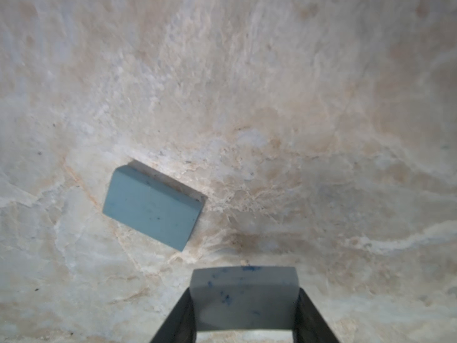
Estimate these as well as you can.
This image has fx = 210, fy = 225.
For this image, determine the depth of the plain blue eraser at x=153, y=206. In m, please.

0.101 m

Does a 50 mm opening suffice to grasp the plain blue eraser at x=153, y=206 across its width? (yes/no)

Yes

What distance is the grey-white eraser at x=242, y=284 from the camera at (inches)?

3.2 in

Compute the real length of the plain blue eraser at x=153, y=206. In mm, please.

43 mm

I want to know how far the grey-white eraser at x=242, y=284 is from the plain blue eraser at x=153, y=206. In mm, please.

54 mm

